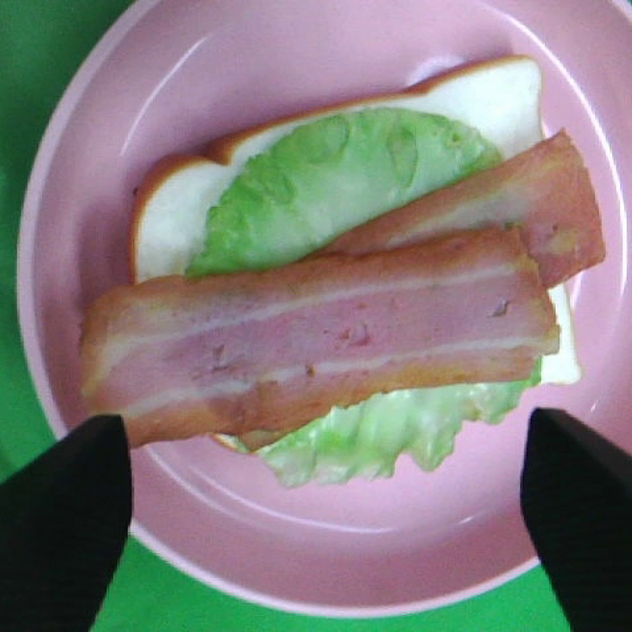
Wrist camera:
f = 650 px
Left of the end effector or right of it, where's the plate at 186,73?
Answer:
left
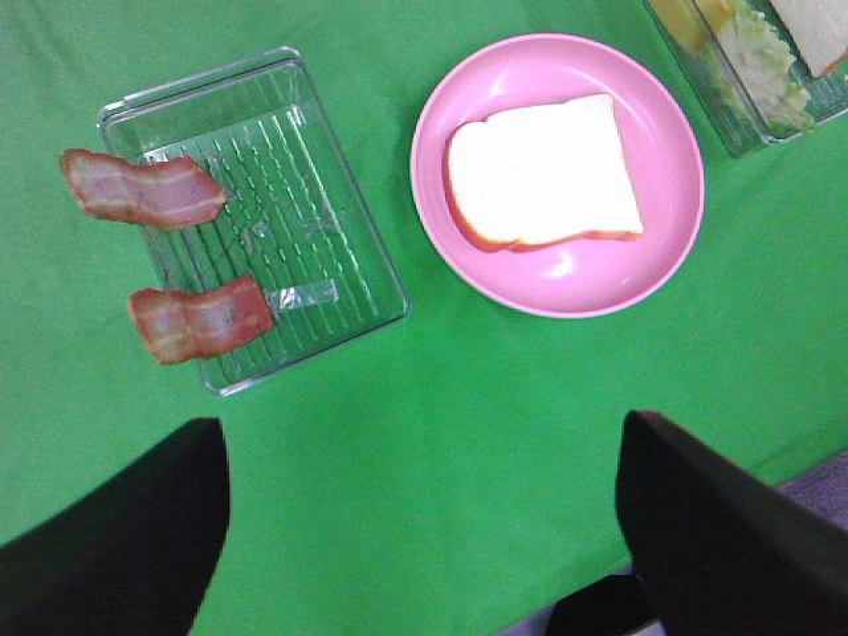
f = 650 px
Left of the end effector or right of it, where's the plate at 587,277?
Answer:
right
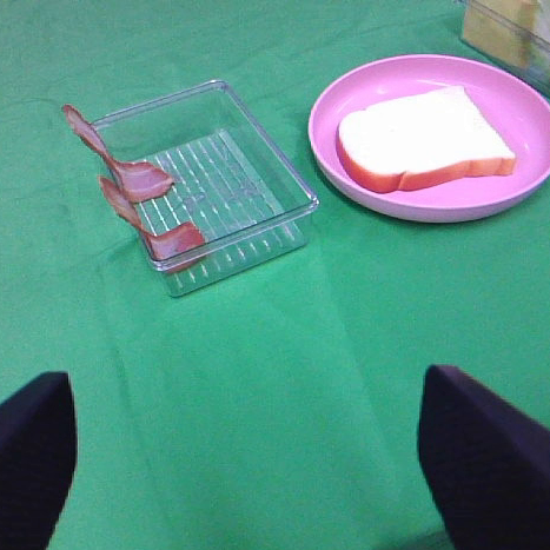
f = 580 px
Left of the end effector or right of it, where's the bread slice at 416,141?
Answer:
right
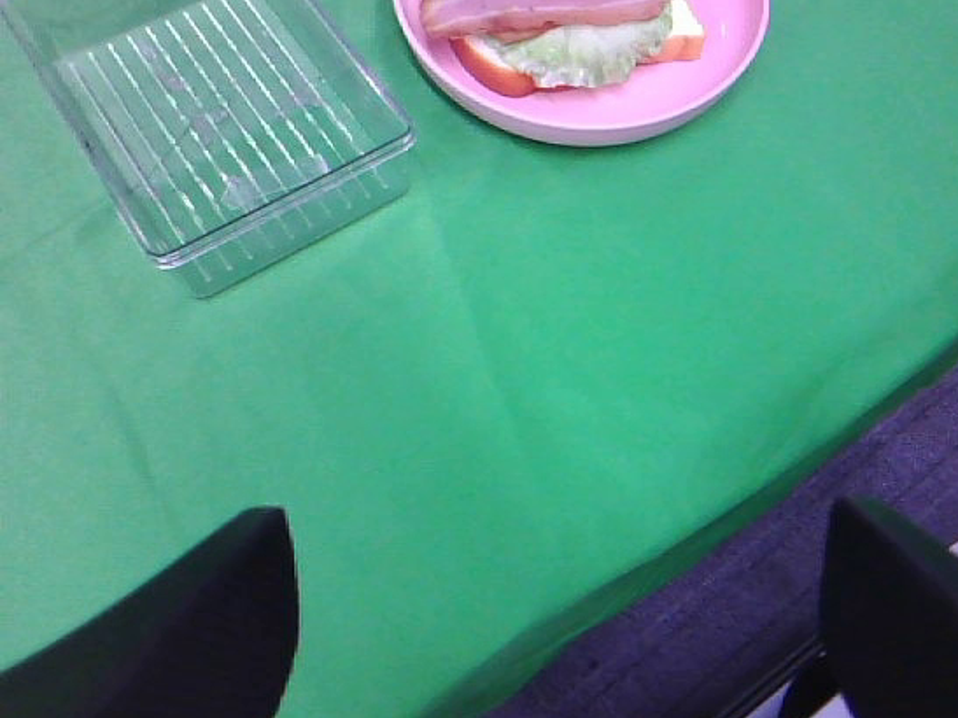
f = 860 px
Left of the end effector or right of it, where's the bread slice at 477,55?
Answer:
left
